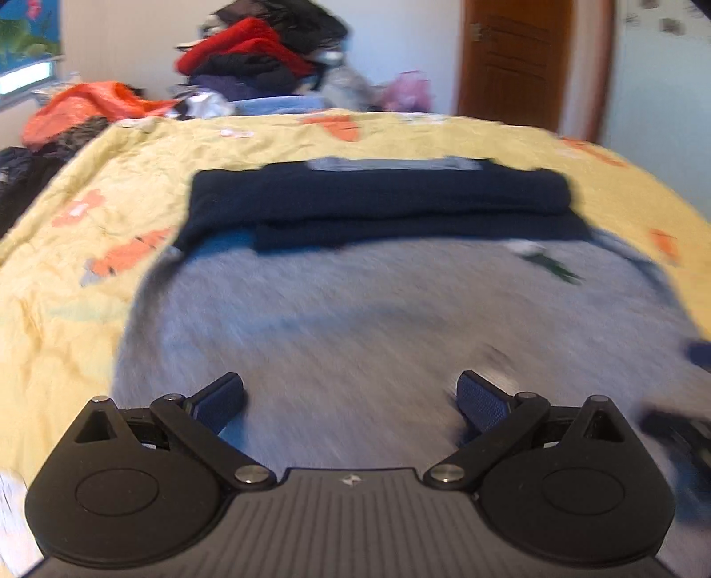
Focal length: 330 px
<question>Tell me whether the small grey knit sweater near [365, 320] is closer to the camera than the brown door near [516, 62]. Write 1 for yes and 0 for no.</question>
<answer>1</answer>
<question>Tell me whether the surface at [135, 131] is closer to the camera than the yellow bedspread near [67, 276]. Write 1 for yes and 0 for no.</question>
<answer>0</answer>
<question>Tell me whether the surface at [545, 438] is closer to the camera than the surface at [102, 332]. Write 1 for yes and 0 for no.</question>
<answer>1</answer>
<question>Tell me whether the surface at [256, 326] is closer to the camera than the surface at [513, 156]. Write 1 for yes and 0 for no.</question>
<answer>1</answer>
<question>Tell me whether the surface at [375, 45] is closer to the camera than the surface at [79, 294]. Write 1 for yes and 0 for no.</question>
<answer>0</answer>
